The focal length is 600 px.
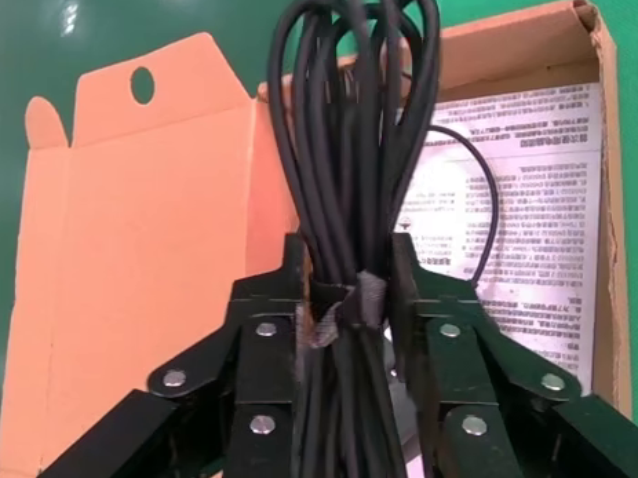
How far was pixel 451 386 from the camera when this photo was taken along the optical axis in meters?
0.103

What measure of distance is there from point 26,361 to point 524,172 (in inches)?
13.76

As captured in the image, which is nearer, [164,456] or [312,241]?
[164,456]

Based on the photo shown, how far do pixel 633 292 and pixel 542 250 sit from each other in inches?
1.57

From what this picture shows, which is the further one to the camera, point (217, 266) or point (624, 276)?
point (217, 266)

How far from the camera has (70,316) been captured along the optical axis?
0.392m

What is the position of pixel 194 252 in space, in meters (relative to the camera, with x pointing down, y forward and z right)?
(0.008, 0.330, -0.068)

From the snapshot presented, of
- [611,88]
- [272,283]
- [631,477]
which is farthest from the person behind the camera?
[611,88]

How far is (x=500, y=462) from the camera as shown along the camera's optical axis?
0.087 m

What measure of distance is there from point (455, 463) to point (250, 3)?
0.358 metres

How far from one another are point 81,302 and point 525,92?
29.2 centimetres

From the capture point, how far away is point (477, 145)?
0.287 metres

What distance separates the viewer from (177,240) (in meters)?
0.341

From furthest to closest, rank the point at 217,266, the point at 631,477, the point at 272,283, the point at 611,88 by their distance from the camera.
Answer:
1. the point at 217,266
2. the point at 611,88
3. the point at 272,283
4. the point at 631,477

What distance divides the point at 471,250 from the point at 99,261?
233mm

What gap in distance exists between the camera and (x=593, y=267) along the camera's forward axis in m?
0.252

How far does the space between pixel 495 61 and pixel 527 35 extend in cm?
2.5

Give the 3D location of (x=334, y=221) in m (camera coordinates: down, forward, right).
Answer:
(-0.005, 0.154, 0.004)

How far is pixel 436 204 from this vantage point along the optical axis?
0.296 metres

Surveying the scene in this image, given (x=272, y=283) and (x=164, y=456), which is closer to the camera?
(x=164, y=456)

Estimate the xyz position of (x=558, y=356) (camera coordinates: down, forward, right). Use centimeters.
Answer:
(5.0, 25.6, 10.2)

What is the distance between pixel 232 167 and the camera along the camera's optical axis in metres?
0.322

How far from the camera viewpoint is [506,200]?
0.909ft
